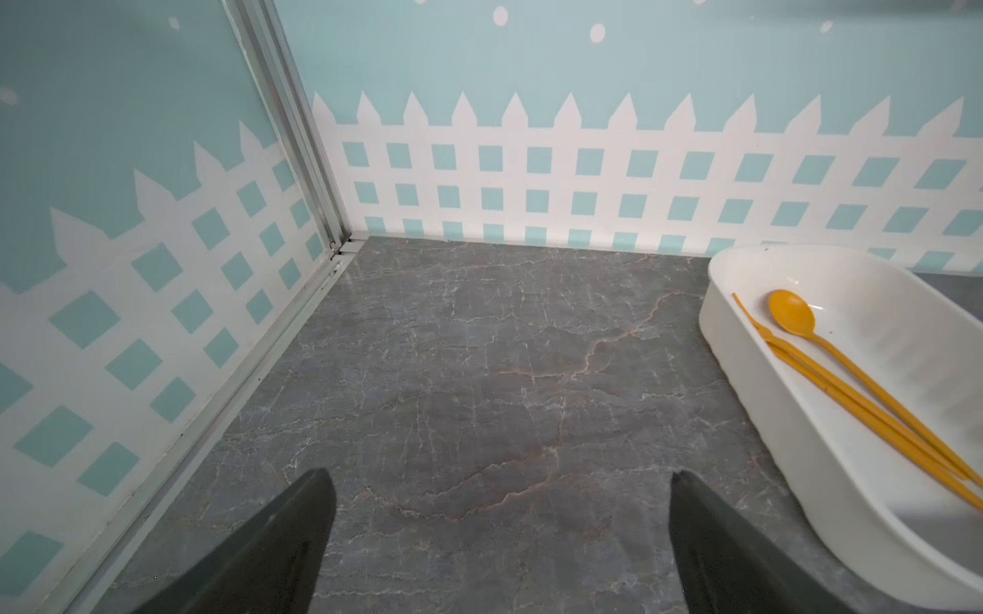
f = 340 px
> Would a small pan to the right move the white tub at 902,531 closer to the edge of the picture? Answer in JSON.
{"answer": "no"}
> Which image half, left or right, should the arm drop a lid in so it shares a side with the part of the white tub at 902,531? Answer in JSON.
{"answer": "right"}
